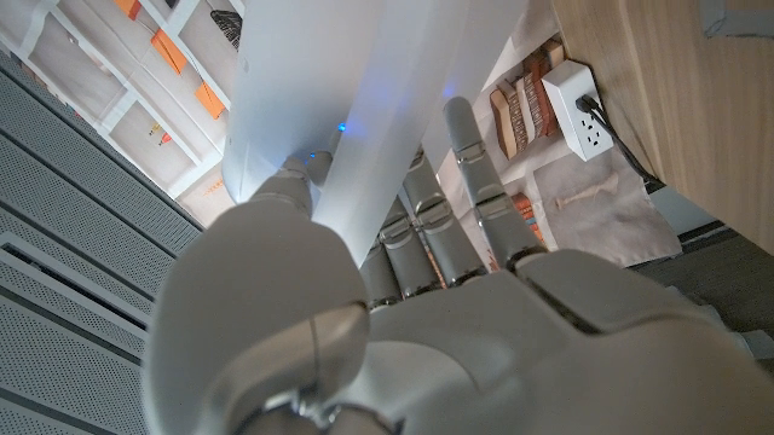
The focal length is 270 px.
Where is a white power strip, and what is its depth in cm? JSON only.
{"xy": [578, 111], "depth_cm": 42.0}
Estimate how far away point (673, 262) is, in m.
1.355
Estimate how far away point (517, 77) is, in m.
0.455
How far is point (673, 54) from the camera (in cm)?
24.6
